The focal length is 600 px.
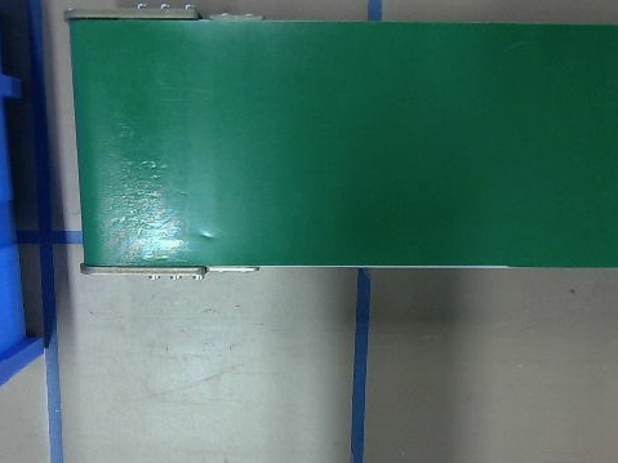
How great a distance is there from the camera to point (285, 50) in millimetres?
368

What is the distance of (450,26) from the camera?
36.6cm

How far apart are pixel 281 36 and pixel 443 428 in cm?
31.8

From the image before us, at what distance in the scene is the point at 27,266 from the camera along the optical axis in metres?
0.454

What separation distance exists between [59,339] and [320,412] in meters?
0.210

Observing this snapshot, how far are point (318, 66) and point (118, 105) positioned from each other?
0.124 metres

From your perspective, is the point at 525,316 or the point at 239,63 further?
the point at 525,316

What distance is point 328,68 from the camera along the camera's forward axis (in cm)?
36.9

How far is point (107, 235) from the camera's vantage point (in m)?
0.382

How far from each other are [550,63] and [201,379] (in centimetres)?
33.2

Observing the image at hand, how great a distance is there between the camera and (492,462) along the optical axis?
0.472 meters

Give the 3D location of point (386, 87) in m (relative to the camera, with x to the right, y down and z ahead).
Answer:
(0.047, -0.088, 0.371)

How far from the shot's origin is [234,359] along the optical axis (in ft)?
1.518

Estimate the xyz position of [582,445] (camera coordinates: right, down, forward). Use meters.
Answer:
(0.220, 0.173, 0.470)

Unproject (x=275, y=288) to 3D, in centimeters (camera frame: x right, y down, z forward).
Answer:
(-2.6, 4.3, 45.6)

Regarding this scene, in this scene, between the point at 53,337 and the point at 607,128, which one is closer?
the point at 607,128

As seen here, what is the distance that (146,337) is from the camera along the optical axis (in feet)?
1.512

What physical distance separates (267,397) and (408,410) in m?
0.112

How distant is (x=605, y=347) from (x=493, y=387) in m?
0.093

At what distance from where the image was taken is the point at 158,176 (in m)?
0.378

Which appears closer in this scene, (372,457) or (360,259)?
(360,259)
